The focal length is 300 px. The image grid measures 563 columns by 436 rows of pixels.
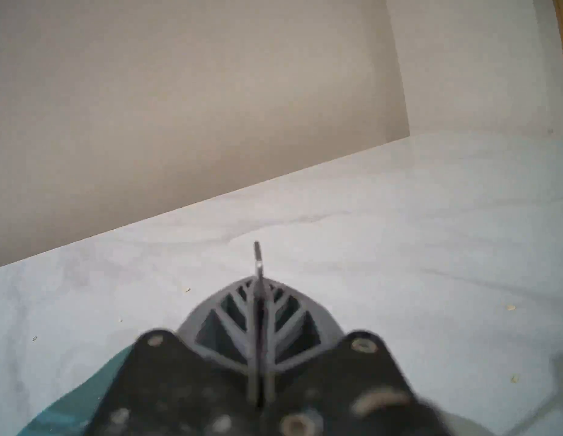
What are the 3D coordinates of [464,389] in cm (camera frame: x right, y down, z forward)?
(12.2, 11.5, 18.1)

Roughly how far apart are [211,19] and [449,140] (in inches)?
30.27

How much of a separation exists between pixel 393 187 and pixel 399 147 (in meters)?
0.328

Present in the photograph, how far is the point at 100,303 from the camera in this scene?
0.403m

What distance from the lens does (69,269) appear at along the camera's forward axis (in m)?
0.559

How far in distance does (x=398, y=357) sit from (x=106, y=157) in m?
0.912

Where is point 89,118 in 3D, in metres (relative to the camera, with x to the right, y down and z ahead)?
(-0.561, -0.288, 0.782)

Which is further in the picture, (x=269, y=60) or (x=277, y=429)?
(x=269, y=60)

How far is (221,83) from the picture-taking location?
869 millimetres

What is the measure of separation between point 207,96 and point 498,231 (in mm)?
820

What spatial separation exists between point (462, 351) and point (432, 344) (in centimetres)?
2.2

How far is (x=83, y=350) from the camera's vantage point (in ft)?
1.016

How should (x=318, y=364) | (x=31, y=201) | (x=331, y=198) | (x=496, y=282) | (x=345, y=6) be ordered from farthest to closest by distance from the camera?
(x=345, y=6) → (x=31, y=201) → (x=331, y=198) → (x=496, y=282) → (x=318, y=364)

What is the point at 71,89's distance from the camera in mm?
742

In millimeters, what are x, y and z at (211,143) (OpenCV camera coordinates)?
(-220, -234, 914)

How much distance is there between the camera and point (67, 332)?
0.348m

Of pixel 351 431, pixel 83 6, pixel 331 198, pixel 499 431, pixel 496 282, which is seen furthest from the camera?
pixel 83 6

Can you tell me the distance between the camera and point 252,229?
0.537 metres

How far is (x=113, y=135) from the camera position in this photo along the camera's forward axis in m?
0.818

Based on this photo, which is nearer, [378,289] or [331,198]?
[378,289]

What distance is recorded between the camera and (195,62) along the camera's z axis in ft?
2.710

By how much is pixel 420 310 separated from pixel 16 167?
3.499 feet

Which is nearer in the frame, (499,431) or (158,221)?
(499,431)
